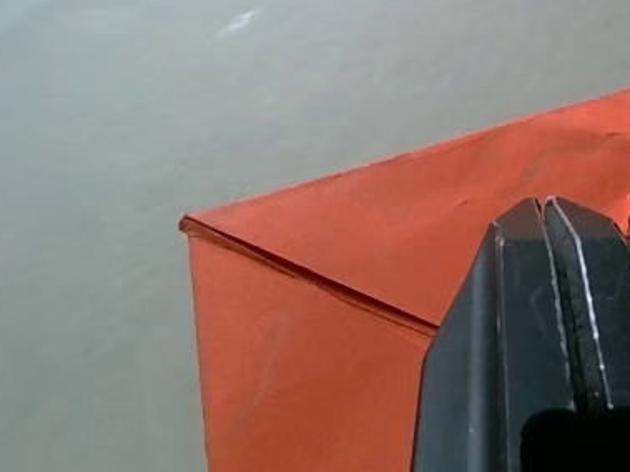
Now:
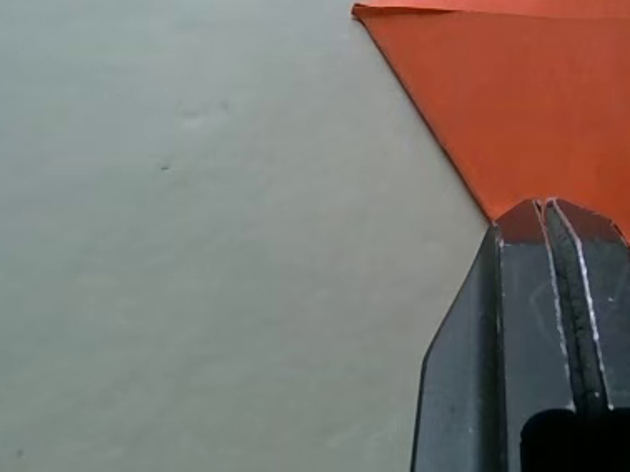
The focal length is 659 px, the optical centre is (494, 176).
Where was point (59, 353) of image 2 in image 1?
out of view
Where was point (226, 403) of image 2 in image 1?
out of view
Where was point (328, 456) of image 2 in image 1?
out of view
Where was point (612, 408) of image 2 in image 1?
on the gripper
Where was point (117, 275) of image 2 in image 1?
out of view
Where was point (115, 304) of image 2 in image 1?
out of view
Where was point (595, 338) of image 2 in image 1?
on the gripper
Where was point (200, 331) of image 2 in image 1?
out of view
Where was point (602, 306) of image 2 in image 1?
on the gripper
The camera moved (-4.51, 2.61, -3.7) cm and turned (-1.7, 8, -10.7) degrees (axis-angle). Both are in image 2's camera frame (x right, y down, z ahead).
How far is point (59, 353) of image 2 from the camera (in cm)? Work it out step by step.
Same point in image 1: out of view, so can't triangulate
Estimated depth: about 9.2 cm
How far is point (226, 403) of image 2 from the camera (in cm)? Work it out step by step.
Same point in image 1: out of view, so can't triangulate
Estimated depth: about 9.1 cm
